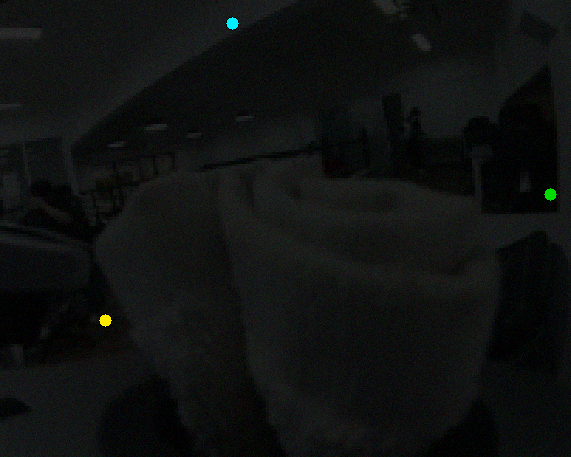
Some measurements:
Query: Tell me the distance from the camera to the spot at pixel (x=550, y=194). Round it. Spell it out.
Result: One hundred seventy centimetres
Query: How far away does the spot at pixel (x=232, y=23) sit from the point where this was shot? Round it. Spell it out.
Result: Two hundred twelve centimetres
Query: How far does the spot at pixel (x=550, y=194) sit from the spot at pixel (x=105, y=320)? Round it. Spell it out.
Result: Three hundred seventy-three centimetres
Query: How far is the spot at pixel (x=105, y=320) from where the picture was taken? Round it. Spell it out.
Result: Two hundred twenty-two centimetres
